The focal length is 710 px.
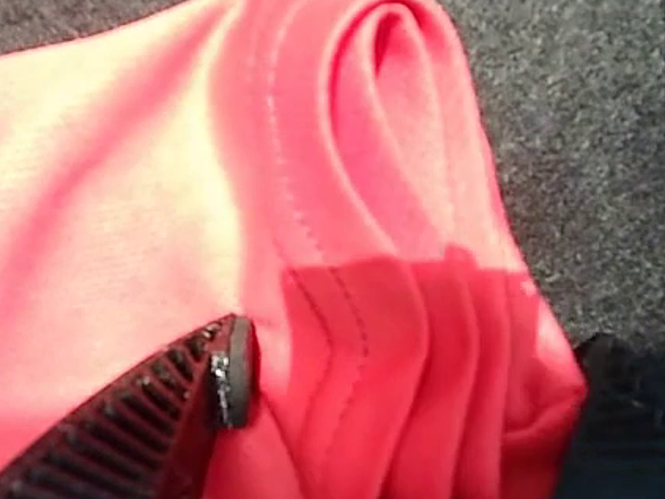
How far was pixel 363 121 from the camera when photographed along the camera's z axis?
115 mm

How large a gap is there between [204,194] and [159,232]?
0.010 m

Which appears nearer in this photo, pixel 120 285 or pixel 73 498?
pixel 73 498

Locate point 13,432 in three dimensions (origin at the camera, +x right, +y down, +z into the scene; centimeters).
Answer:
(-5.5, 3.2, 12.1)

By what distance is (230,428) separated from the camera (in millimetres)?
121

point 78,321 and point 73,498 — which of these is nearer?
point 73,498

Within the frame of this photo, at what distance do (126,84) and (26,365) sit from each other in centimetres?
5.2

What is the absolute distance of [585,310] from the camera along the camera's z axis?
0.151 metres

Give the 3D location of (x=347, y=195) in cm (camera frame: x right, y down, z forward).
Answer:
(0.2, -0.9, 11.5)

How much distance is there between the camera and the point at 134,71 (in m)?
0.115

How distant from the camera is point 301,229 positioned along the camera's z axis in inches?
4.69

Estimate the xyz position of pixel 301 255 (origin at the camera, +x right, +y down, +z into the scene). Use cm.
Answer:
(-0.5, 0.1, 12.0)

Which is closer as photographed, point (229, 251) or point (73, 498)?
point (73, 498)

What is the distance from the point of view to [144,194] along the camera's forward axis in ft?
0.397

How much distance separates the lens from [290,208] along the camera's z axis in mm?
119

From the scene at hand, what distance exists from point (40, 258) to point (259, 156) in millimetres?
42

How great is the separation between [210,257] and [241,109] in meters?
0.026

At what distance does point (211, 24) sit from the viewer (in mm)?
117

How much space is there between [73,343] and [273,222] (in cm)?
4.1

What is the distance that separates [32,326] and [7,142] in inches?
1.25

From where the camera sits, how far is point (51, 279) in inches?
4.72
